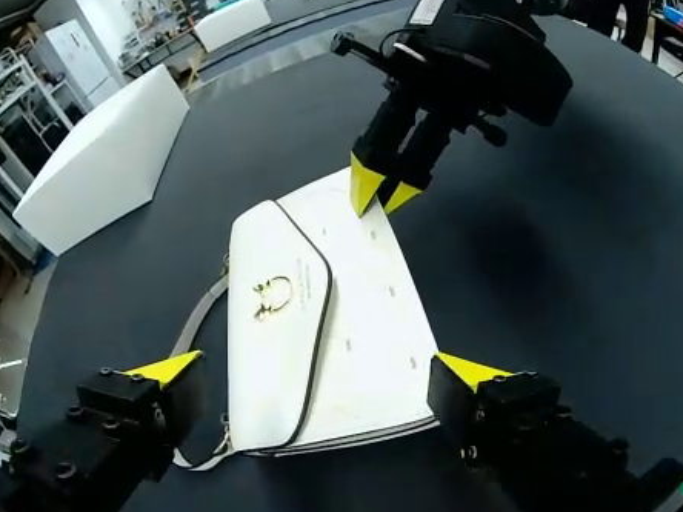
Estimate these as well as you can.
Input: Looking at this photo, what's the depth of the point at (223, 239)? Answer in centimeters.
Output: Roughly 35.8cm
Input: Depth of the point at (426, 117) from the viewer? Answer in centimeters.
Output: Roughly 20.4cm
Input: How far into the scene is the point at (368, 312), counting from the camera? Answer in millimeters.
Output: Roughly 191mm
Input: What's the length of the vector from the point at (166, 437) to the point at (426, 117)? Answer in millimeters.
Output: Roughly 224mm
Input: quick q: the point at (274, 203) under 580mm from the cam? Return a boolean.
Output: True
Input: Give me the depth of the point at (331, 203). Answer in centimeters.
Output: Roughly 25.7cm
